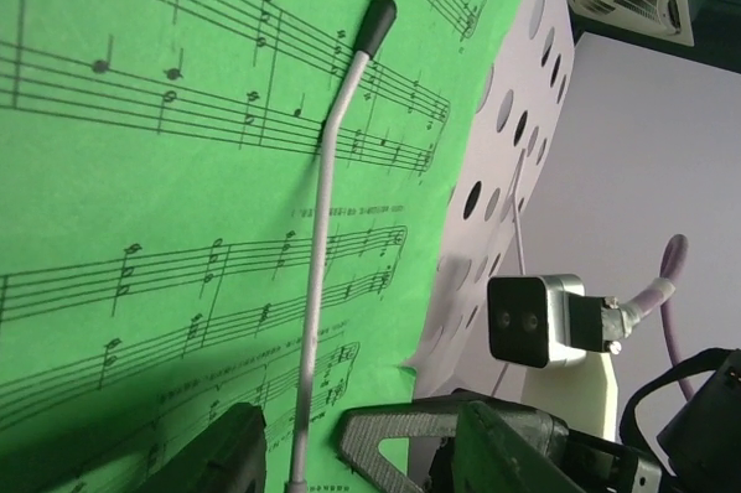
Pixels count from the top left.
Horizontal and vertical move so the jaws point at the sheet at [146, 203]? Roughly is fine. Left 3 cm and up 5 cm
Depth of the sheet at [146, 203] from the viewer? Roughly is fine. 7 cm
